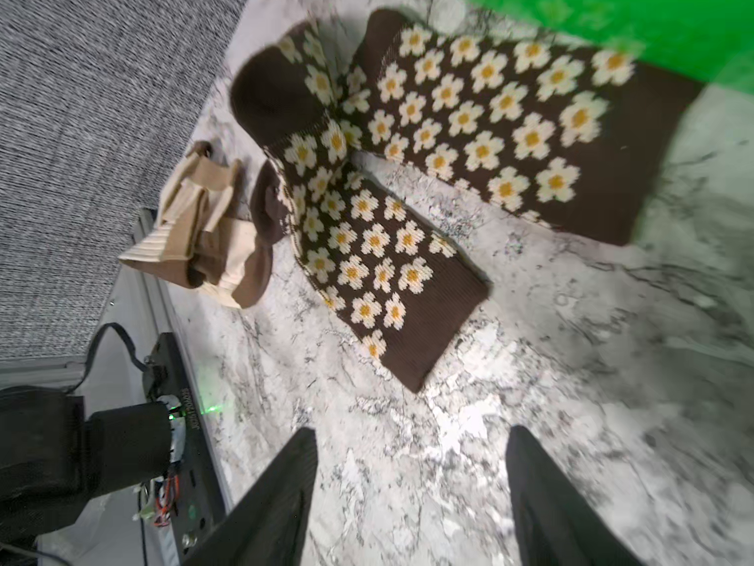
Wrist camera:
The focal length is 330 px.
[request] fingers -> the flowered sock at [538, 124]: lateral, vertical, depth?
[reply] 6.0 cm right, 7.0 cm up and 11.0 cm forward
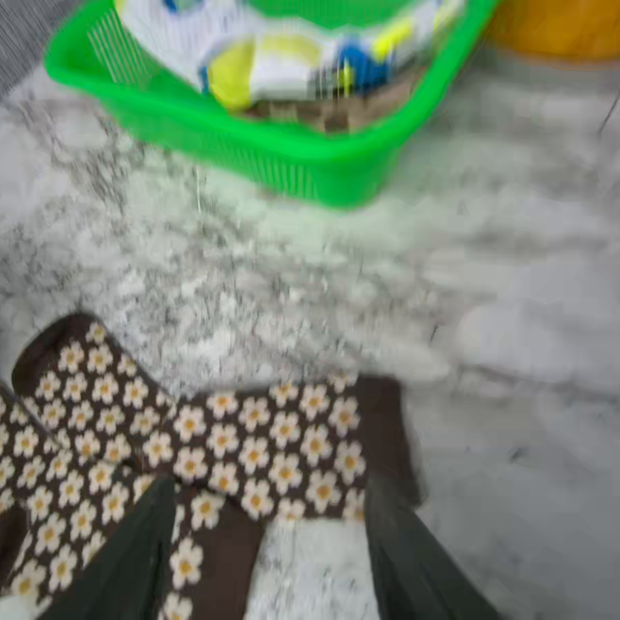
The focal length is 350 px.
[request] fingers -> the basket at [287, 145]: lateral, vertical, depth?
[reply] 0.9 cm right, 7.2 cm up and 16.6 cm forward
